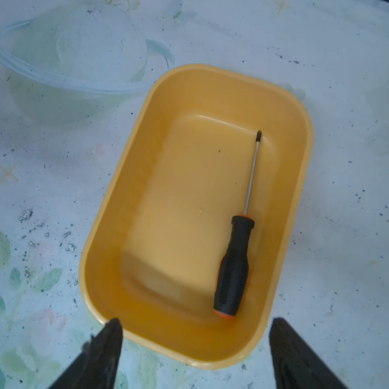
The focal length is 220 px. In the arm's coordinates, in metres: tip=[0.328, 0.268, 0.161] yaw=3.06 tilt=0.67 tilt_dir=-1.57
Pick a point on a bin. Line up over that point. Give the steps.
Bin: pixel (132, 168)
Going straight down, the gripper lands at: (203, 281)
Error right in the image ~ -0.068 m
Error up in the image ~ 0.105 m
Image right, in the arm's axes = (cos(yaw), sin(yaw)) = (cos(3.06), sin(3.06)) = (-0.997, 0.082)
Image up, in the arm's axes = (-sin(yaw), cos(yaw)) = (-0.082, -0.997)
Move = error right * image right + error up * image up = -0.068 * (-0.997, 0.082) + 0.105 * (-0.082, -0.997) = (0.059, -0.110) m
New position = tip + move = (0.328, 0.268) + (0.059, -0.110) = (0.387, 0.158) m
Length of the move = sqrt(0.059**2 + (-0.110)**2) = 0.125 m
Already lined up (within 0.02 m)? 0.125 >= 0.02, so no
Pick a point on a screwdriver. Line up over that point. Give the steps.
Screwdriver: pixel (241, 228)
Going straight down, the gripper lands at: (203, 281)
Error right in the image ~ 0.042 m
Error up in the image ~ 0.052 m
Image right, in the arm's axes = (cos(yaw), sin(yaw)) = (cos(3.06), sin(3.06)) = (-0.997, 0.082)
Image up, in the arm's axes = (-sin(yaw), cos(yaw)) = (-0.082, -0.997)
Move = error right * image right + error up * image up = 0.042 * (-0.997, 0.082) + 0.052 * (-0.082, -0.997) = (-0.046, -0.048) m
New position = tip + move = (0.328, 0.268) + (-0.046, -0.048) = (0.282, 0.220) m
Length of the move = sqrt((-0.046)**2 + (-0.048)**2) = 0.066 m
Already lined up (within 0.02 m)? 0.066 >= 0.02, so no
